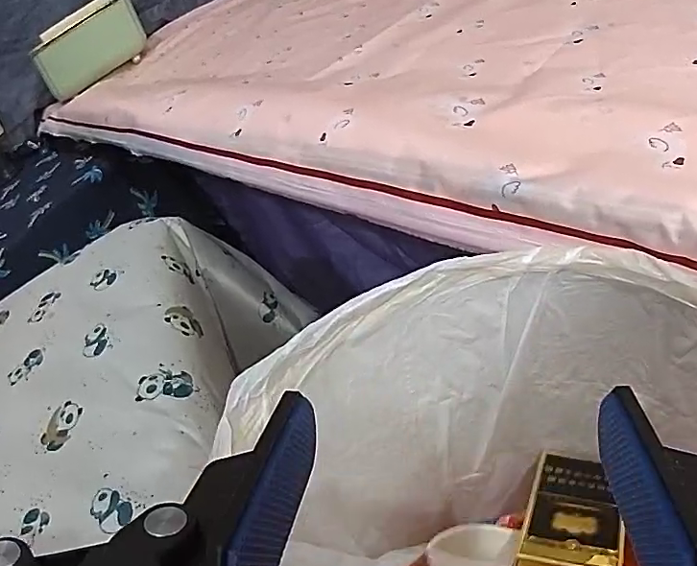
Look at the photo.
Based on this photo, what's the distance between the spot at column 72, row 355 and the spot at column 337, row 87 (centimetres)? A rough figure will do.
27cm
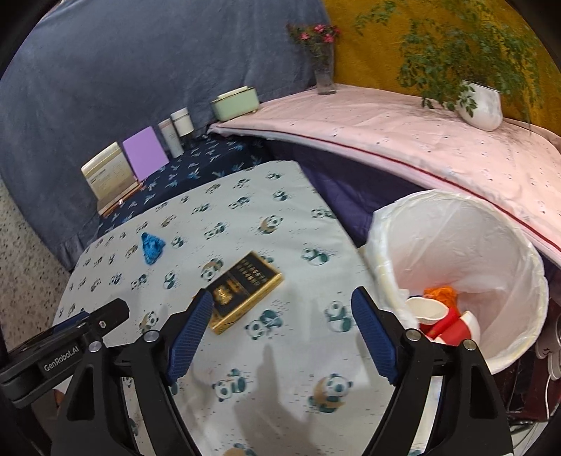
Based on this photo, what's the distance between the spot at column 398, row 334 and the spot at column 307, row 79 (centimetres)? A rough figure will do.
131cm
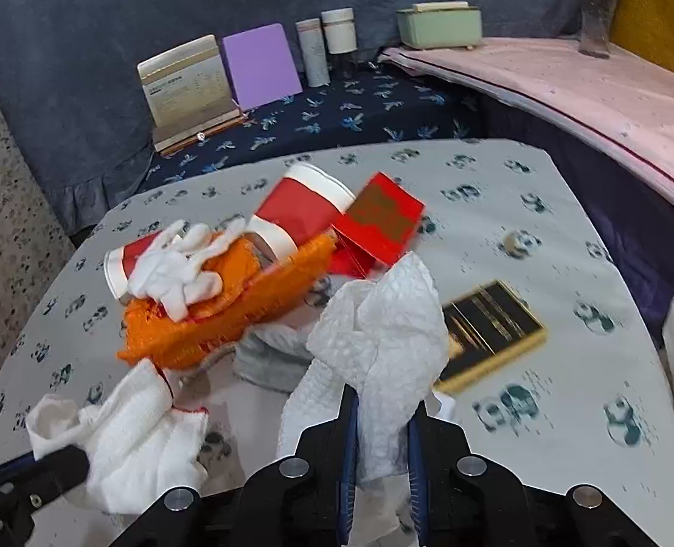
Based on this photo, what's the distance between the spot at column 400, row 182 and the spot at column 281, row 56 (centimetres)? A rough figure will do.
69cm
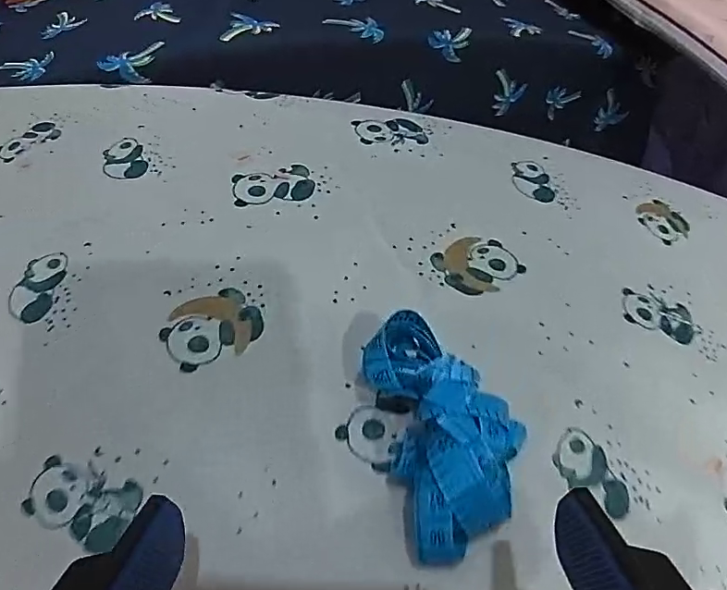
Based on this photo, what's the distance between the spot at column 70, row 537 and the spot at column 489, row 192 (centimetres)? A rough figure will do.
21cm
